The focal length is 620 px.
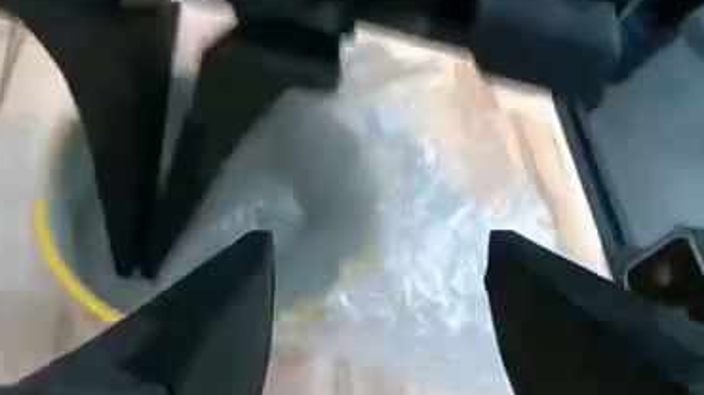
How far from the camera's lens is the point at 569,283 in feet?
0.274

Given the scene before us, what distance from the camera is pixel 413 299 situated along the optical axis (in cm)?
26.4

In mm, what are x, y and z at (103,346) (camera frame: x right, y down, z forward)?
(-26, 16, 64)

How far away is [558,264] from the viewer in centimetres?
9.0

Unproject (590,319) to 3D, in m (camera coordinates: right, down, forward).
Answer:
(0.028, 0.014, 0.073)

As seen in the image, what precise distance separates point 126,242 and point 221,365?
0.300ft

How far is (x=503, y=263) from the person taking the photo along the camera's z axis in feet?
0.322

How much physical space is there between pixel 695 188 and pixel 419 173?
1.208 meters

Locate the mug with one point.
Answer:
(67,270)

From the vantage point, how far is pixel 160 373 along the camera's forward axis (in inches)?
2.33

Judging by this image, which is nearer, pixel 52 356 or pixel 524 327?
pixel 524 327

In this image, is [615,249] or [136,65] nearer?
[136,65]

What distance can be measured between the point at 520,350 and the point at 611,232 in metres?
0.238

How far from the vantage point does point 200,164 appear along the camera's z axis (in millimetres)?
143

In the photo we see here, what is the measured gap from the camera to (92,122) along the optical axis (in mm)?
136

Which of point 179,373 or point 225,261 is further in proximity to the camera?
point 225,261

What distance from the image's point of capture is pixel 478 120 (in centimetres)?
33.0

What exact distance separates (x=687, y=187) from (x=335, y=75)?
1364mm
